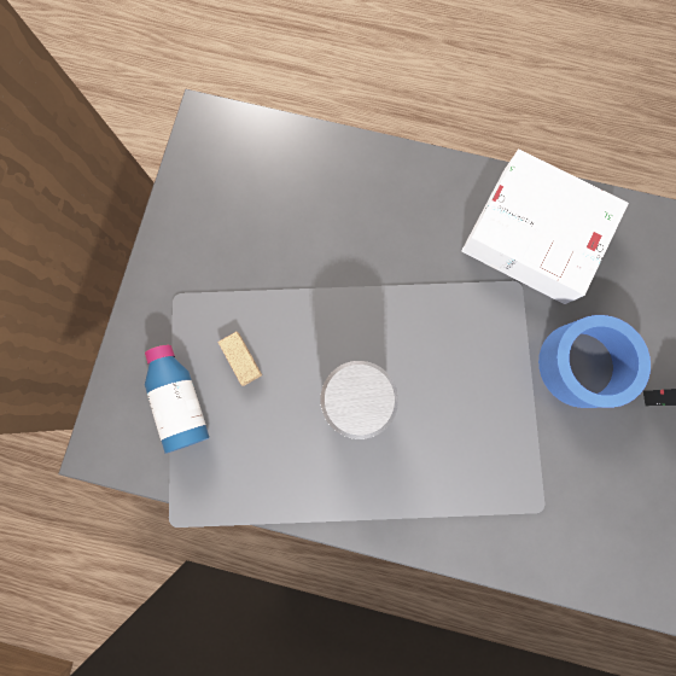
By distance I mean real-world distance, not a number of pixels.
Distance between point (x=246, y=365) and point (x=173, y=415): 9.6 centimeters
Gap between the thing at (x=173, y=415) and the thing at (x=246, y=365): 4.4 centimeters
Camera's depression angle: 81°
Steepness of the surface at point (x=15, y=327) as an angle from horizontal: 90°
